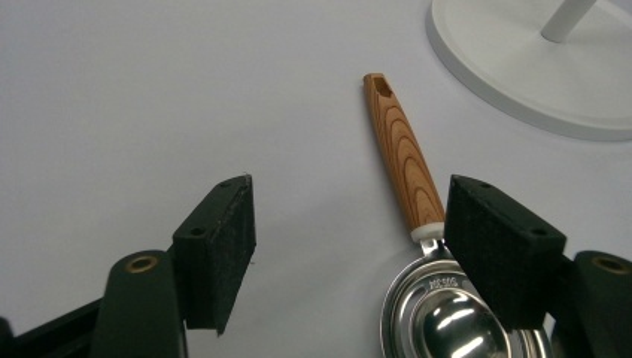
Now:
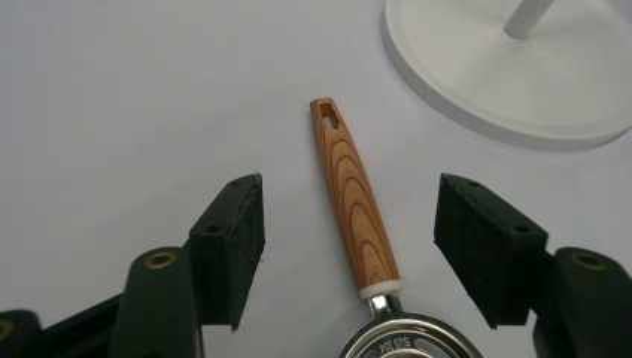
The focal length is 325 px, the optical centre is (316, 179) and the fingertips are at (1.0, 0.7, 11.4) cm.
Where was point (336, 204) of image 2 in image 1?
[390, 158]
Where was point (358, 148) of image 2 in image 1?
[407, 116]
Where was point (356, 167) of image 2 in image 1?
[408, 129]
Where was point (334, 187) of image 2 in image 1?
[388, 144]
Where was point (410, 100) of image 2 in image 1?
[453, 86]
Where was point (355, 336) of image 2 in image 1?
[405, 271]
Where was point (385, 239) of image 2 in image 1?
[434, 187]
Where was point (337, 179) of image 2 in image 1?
[391, 137]
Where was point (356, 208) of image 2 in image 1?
[410, 161]
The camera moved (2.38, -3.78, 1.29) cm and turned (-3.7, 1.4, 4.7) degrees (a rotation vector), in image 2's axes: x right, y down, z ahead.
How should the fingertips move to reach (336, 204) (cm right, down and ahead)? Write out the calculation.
In image 1: (390, 158)
Lens distortion: small
With the camera's turn undone = (390, 158) rotated by (3.7, -1.4, -4.7) degrees = (379, 131)
Shift in y = 131 - 204 = -73 px
Pixels from centre = 131 - 179 = -48 px
Depth = (focal length * move down - pixels from centre * move ahead) / shift = (325 * (-3.78) - (-48) * 1.29) / (-73) = (-1228.5 - (-61.92)) / (-73) = -1166.58 / (-73) = 16.0 cm
Right of the camera = (x - centre x) * depth / focal length = (336 - 316) * 16.0 / 325 = 1.0 cm
Down from the camera = (y - centre y) * depth / focal length = (204 - 179) * 16.0 / 325 = 1.2 cm
From the fingertips = (right, down, depth) - fingertips = (1.0, 1.2, 16.0) - (1.0, 0.7, 11.4) = (0.0, 0.5, 4.6) cm
Between the fingers? no
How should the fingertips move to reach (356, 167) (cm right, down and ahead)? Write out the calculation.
In image 1: (408, 129)
Lens distortion: small
With the camera's turn undone = (408, 129) rotated by (3.7, -1.4, -4.7) degrees = (395, 101)
Shift in y = 101 - 167 = -66 px
Pixels from centre = 101 - 179 = -78 px
Depth = (focal length * move down - pixels from centre * move ahead) / shift = (325 * (-3.78) - (-78) * 1.29) / (-66) = (-1228.5 - (-100.62)) / (-66) = -1127.88 / (-66) = 17.1 cm
Right of the camera = (x - centre x) * depth / focal length = (356 - 316) * 17.1 / 325 = 2.1 cm
Down from the camera = (y - centre y) * depth / focal length = (167 - 179) * 17.1 / 325 = -0.6 cm
From the fingertips = (right, down, depth) - fingertips = (2.1, -0.6, 17.1) - (1.0, 0.7, 11.4) = (1.1, -1.3, 5.7) cm
Between the fingers? no
